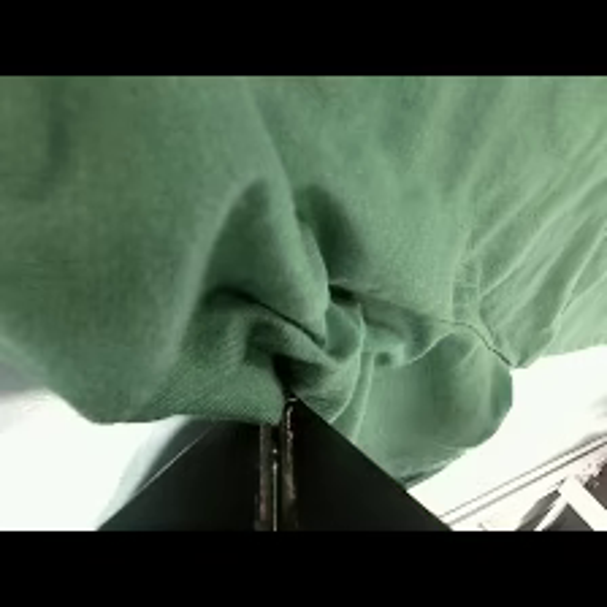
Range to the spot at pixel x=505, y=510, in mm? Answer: The depth is 501 millimetres.
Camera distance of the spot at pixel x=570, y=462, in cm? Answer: 50.9 centimetres or so.
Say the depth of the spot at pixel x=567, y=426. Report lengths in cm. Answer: About 43.7 centimetres from the camera.
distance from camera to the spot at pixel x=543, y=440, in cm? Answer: Looks like 41.6 centimetres.
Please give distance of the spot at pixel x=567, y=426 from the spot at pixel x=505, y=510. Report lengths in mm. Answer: Estimated: 101 millimetres.
